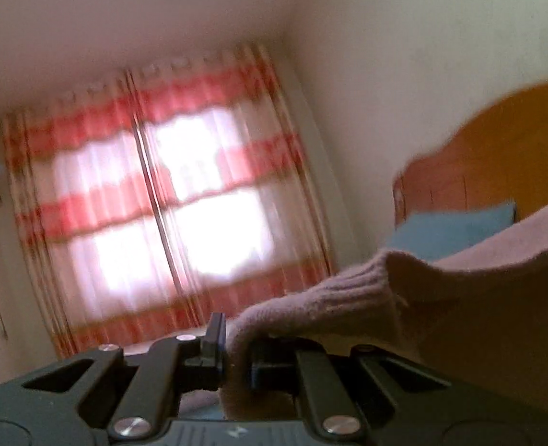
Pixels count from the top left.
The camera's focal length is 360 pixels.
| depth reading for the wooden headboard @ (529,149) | 3.1 feet. |
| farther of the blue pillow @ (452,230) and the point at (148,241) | The point at (148,241). |
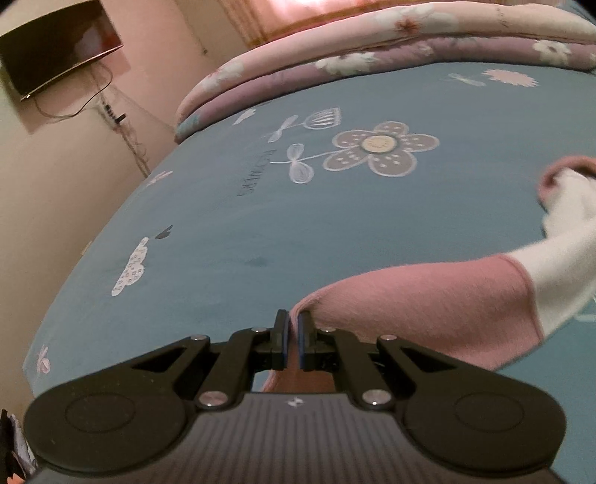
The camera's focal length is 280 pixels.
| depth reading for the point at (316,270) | 0.9 feet. |
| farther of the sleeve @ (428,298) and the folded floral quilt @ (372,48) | The folded floral quilt. |
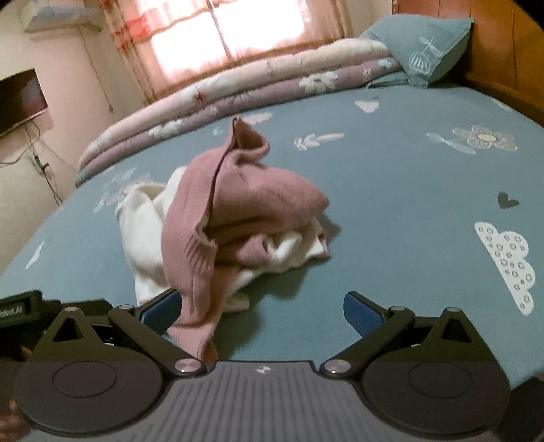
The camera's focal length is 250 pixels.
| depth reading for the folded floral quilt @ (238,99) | 3.1 feet. |
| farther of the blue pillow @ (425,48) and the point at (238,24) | The point at (238,24). |
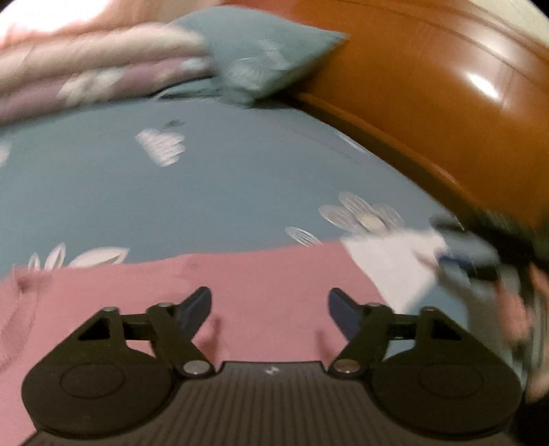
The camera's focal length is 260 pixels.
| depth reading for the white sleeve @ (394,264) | 1.0 feet. |
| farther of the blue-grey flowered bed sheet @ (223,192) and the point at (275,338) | The blue-grey flowered bed sheet @ (223,192). |
